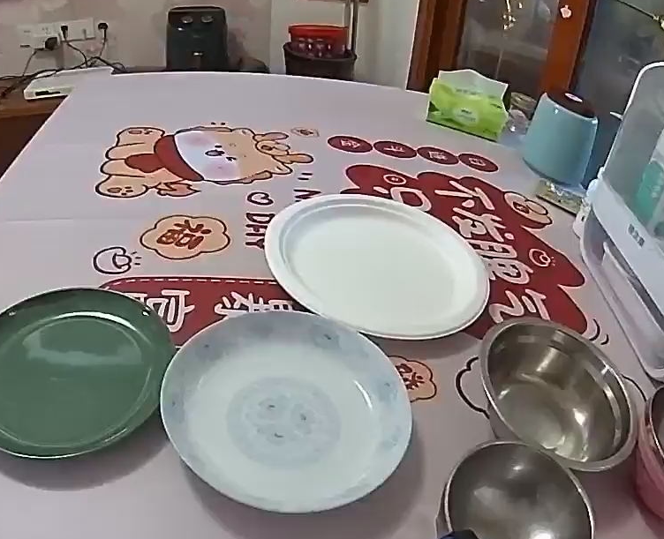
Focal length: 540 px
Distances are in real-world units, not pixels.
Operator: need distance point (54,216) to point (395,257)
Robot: Best guess: 14.9 in.
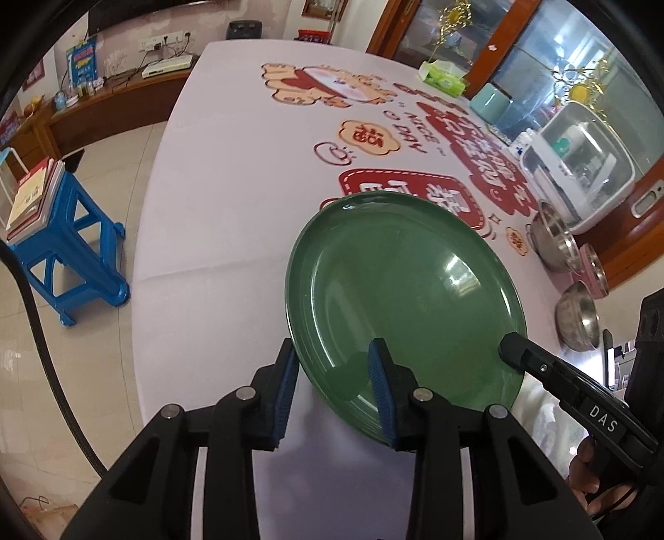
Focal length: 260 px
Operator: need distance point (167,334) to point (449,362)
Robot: Best guess: 7.4 in.
